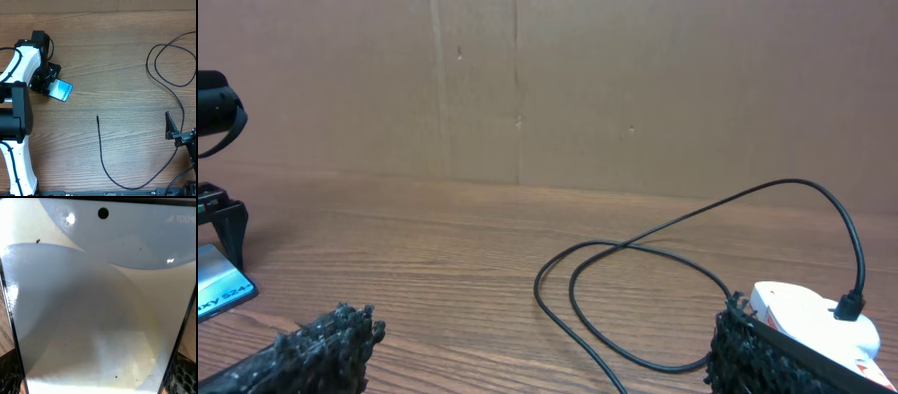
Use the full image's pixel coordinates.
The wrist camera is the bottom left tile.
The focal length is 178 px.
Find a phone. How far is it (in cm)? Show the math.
Pixel: (97, 307)
Endpoints: (5, 296), (195, 296)
Size in pixels = 195 - 5 = 190 px
Physical size ~ 7.6 cm
Distance from the camera = focal length * physical size / size in pixels = 178 * 7.6 / 190 = 7.1 cm
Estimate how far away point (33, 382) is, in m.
0.093
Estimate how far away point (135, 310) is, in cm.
7.3
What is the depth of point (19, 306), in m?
0.073
